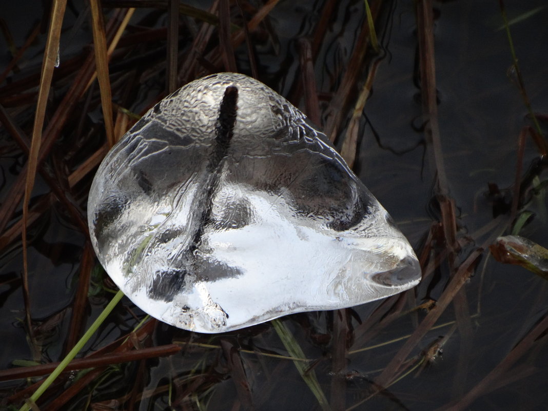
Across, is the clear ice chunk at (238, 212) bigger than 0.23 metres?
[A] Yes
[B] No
B
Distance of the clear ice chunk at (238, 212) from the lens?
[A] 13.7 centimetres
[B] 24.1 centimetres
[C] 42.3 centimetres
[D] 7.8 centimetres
B
